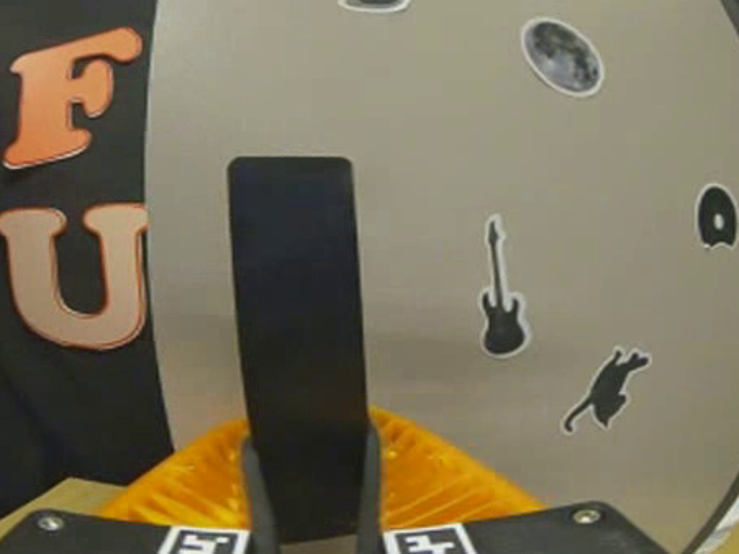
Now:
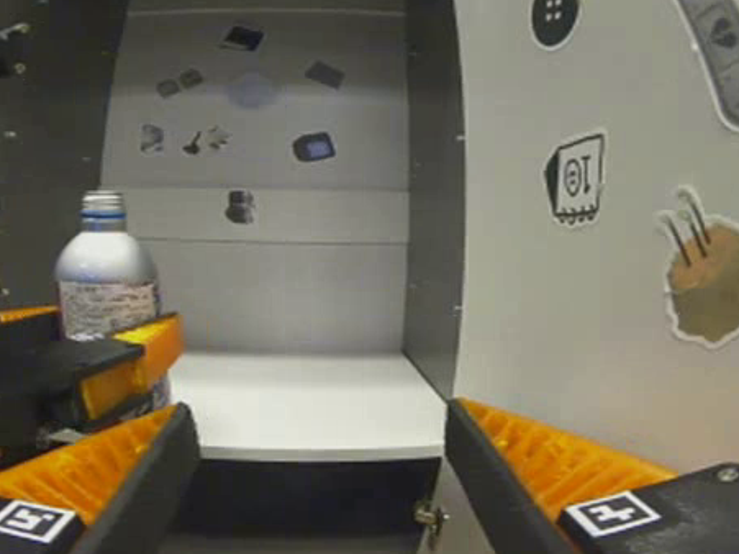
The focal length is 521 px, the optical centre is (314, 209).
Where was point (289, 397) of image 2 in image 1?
hidden
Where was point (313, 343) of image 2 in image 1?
hidden
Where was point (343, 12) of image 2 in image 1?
hidden
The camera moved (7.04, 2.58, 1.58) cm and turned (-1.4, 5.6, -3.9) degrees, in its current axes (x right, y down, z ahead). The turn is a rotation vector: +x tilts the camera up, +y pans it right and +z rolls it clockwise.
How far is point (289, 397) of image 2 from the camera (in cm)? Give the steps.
In image 1: hidden, so can't triangulate
Depth ≈ 20.8 cm
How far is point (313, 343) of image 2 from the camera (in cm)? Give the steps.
In image 1: hidden, so can't triangulate
Depth ≈ 28.0 cm
